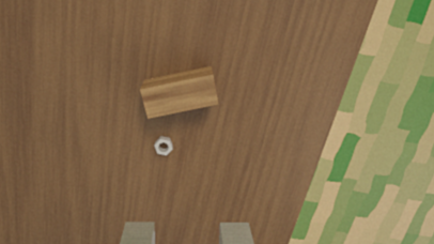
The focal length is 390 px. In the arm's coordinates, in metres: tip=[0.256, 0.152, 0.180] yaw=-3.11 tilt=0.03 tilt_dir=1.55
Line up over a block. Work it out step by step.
Block: at (178, 92)
Spot straight below the gripper: (188, 101)
Error right in the image ≈ -0.009 m
Error up in the image ≈ 0.008 m
Image right, in the arm's axes = (cos(yaw), sin(yaw)) = (cos(-3.11), sin(-3.11)) = (-1.000, -0.032)
Image up, in the arm's axes = (-sin(yaw), cos(yaw)) = (0.032, -1.000)
Move = error right × image right + error up × image up = -0.009 × (-1.000, -0.032) + 0.008 × (0.032, -1.000) = (0.009, -0.008) m
Target = tip + move = (0.256, 0.152) + (0.009, -0.008) = (0.265, 0.144) m
Length of the move = √(0.009² + (-0.008)²) = 0.012 m
Lined up to begin with (within 0.02 m)? 0.012 < 0.02, so yes
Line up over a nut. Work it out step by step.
Nut: at (164, 150)
Spot straight below the gripper: (188, 101)
Error right in the image ≈ -0.025 m
Error up in the image ≈ -0.060 m
Image right, in the arm's axes = (cos(yaw), sin(yaw)) = (cos(-3.11), sin(-3.11)) = (-1.000, -0.032)
Image up, in the arm's axes = (-sin(yaw), cos(yaw)) = (0.032, -1.000)
Move = error right × image right + error up × image up = -0.025 × (-1.000, -0.032) + (-0.060) × (0.032, -1.000) = (0.023, 0.061) m
Target = tip + move = (0.256, 0.152) + (0.023, 0.061) = (0.279, 0.213) m
Length of the move = √(0.023² + 0.061²) = 0.065 m
Lined up to begin with (within 0.02 m)? 0.065 ≥ 0.02, so no
